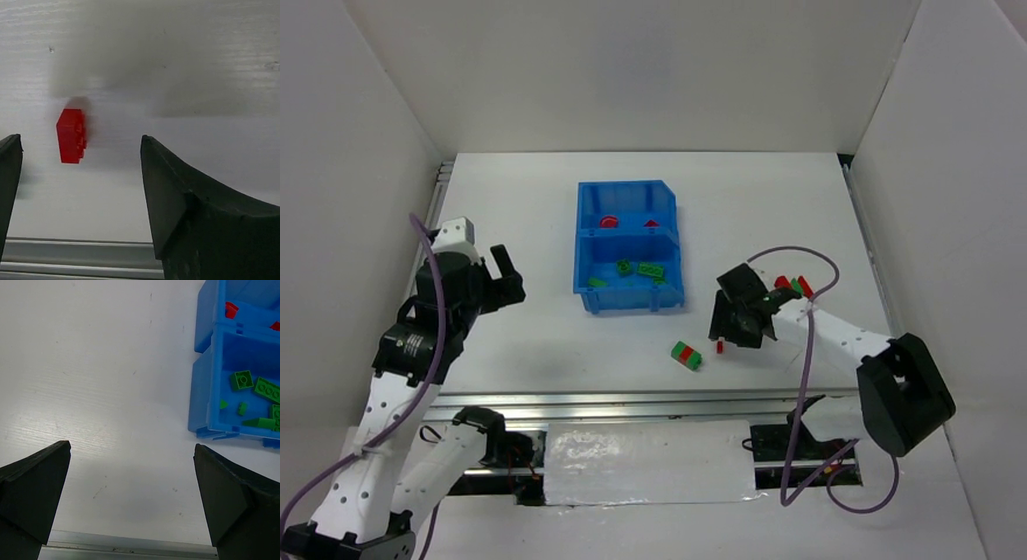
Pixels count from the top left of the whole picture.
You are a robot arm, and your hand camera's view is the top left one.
**Question:** wondering how long the lone red brick at 72,135 is
[a] 0.045 m [b] 0.017 m [c] 0.028 m [d] 0.074 m
**Answer:** [c]

